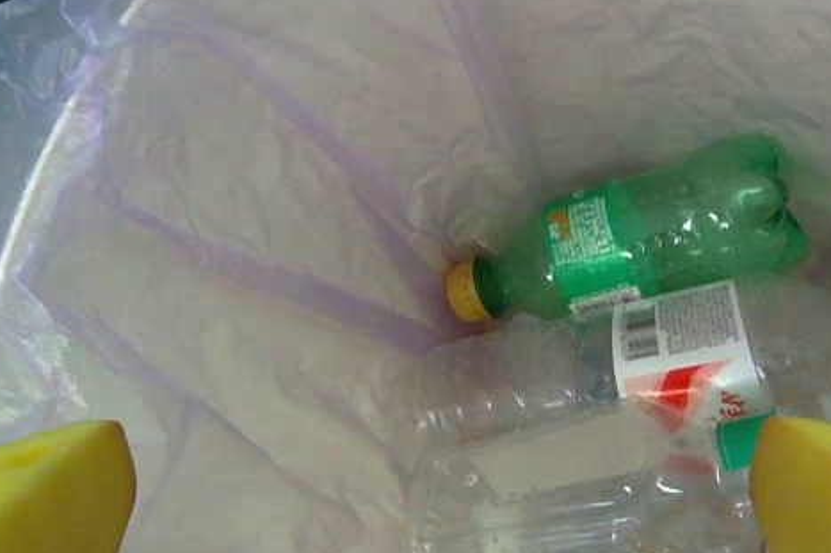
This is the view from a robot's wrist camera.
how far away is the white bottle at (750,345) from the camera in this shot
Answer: 24.7cm
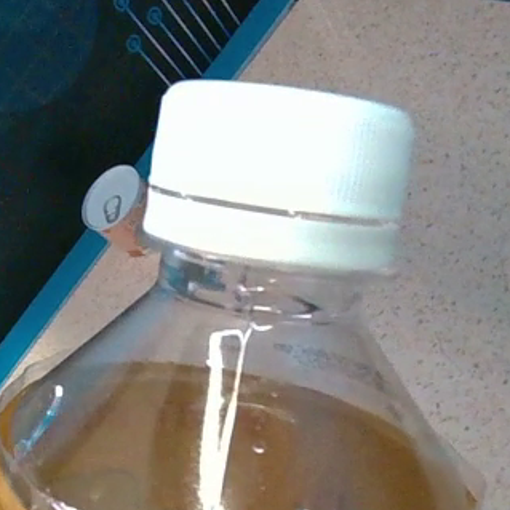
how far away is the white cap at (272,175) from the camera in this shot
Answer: 7.4cm
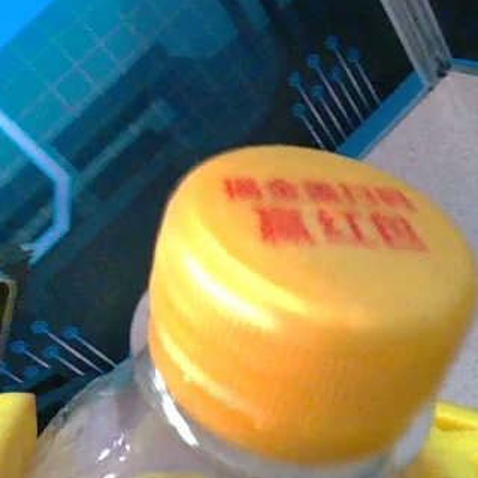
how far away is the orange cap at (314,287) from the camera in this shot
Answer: 5.5cm
